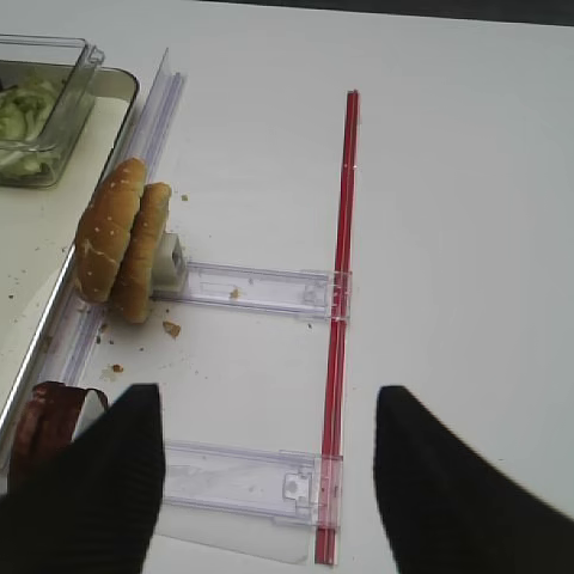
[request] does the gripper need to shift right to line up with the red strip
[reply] yep
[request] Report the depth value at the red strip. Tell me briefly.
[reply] The range from the camera to the red strip is 378 mm.
